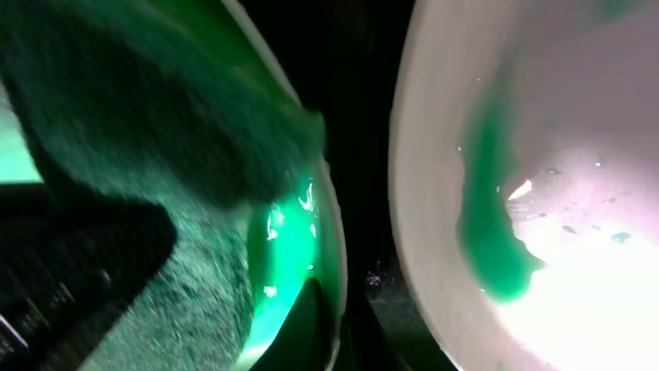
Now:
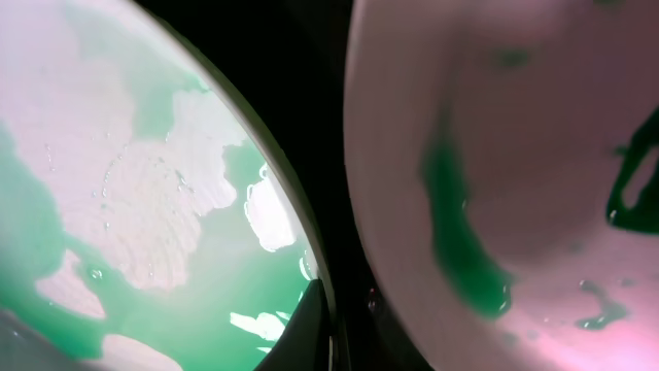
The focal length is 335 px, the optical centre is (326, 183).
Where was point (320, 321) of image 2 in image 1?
on the gripper
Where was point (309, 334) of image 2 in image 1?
on the gripper
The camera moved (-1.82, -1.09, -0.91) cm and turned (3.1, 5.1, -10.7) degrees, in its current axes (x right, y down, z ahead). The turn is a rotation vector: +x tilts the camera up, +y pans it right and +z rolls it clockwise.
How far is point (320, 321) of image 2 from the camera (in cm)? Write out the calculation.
In image 1: it moves with the camera, so can't triangulate
Depth ≈ 7.0 cm
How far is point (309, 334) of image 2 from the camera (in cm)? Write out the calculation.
In image 1: it moves with the camera, so can't triangulate
Depth ≈ 6.3 cm
